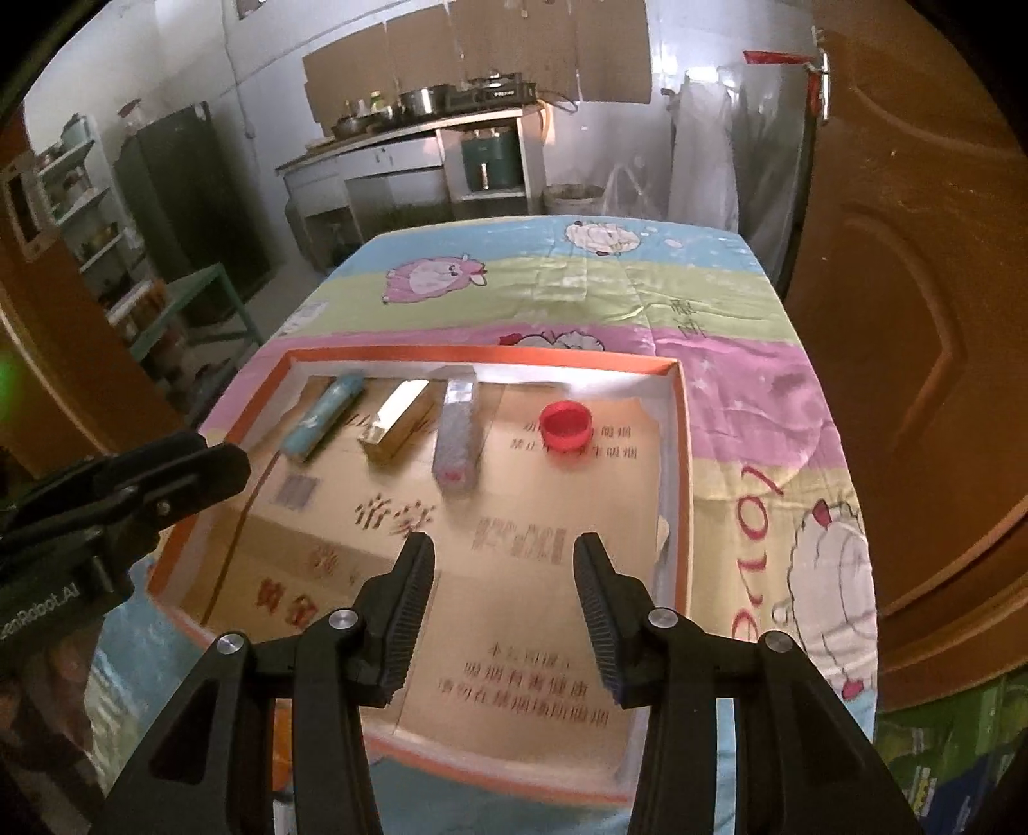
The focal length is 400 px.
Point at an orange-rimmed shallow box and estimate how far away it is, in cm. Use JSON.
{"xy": [676, 450], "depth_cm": 19.5}
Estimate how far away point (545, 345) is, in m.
0.29
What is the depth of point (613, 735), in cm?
13.0
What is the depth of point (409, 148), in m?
1.23
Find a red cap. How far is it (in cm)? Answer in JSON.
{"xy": [567, 431], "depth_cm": 22.2}
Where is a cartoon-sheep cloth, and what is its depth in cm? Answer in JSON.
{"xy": [739, 360], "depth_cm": 25.8}
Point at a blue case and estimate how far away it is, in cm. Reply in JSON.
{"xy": [324, 417], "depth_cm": 25.6}
